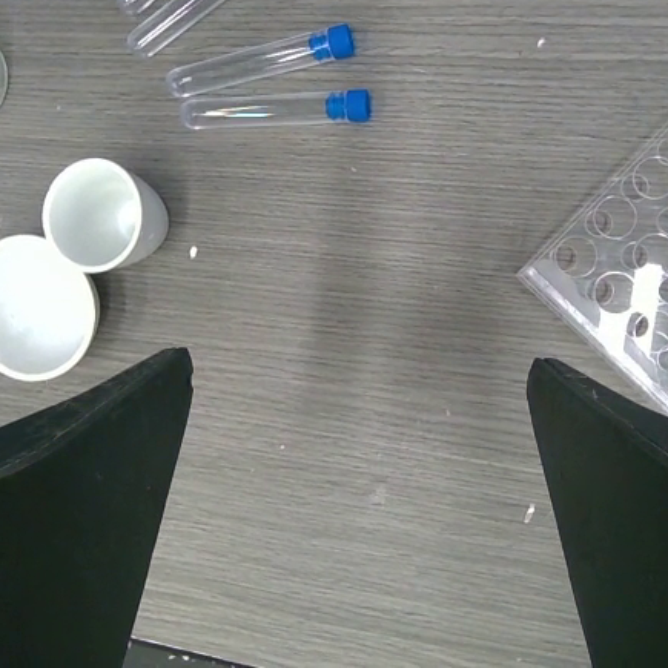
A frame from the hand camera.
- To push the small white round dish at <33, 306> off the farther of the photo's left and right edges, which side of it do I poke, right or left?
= left
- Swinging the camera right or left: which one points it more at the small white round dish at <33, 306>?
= left
